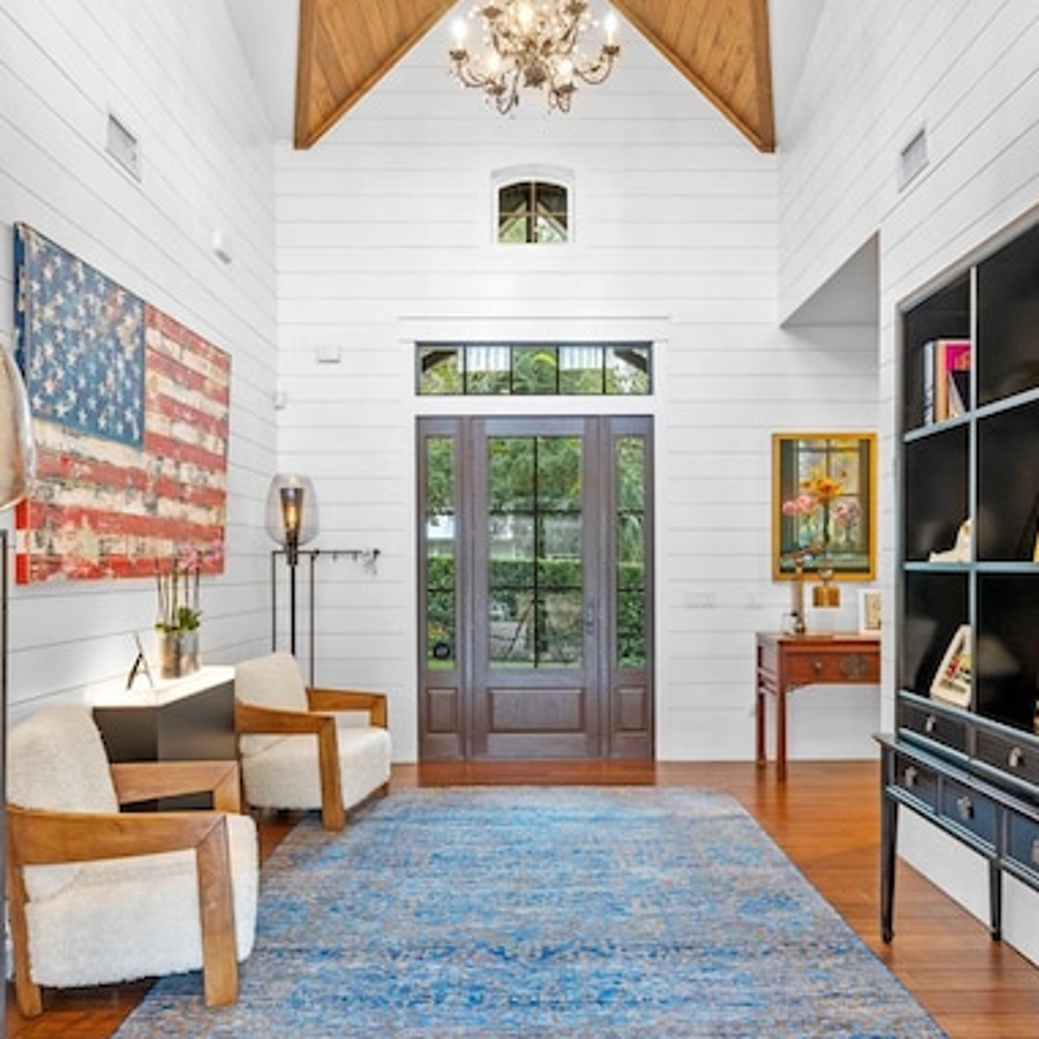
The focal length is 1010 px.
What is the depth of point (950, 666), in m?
3.078
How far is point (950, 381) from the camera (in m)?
3.098
